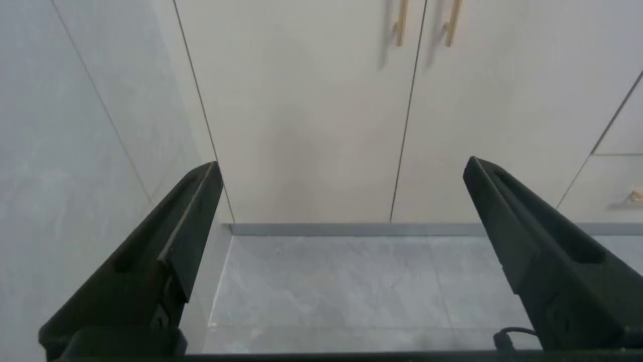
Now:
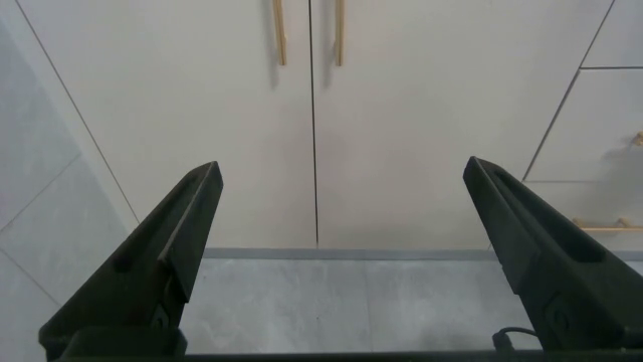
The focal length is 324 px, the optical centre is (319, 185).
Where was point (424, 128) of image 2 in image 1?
[508, 104]
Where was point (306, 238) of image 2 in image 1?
[380, 213]
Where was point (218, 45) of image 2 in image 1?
[342, 28]
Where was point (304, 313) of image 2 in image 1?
[378, 282]
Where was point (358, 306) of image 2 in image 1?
[427, 275]
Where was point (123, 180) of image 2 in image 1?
[224, 156]
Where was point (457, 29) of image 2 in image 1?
[553, 13]
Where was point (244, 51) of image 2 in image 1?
[364, 33]
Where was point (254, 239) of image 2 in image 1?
[334, 214]
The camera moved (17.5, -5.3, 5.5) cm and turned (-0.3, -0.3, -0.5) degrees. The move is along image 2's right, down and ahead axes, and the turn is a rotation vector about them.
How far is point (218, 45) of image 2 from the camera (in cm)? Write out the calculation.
Match in image 1: (342, 28)
Lens distortion: small
With the camera's turn undone = (342, 28) rotated by (0.3, 0.3, 0.5) degrees = (345, 26)
Disparity in x = 345 − 218 = 127 px
Pixels from centre = 345 − 319 = 26 px
Depth = (focal length × move right − pixels from centre × move ahead) ÷ disparity = (324 × 17.5 − 26 × 5.5) ÷ 127 = (5670 − 143) ÷ 127 = 5527 ÷ 127 = 43.5 cm
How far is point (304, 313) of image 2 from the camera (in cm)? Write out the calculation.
Match in image 1: (378, 282)
Lens distortion: small
With the camera's turn undone = (378, 282) rotated by (0.3, 0.3, 0.5) degrees = (379, 281)
Disparity in x = 379 − 304 = 75 px
Pixels from centre = 379 − 319 = 60 px
Depth = (focal length × move right − pixels from centre × move ahead) ÷ disparity = (324 × 17.5 − 60 × 5.5) ÷ 75 = (5670 − 330) ÷ 75 = 5340 ÷ 75 = 71.2 cm
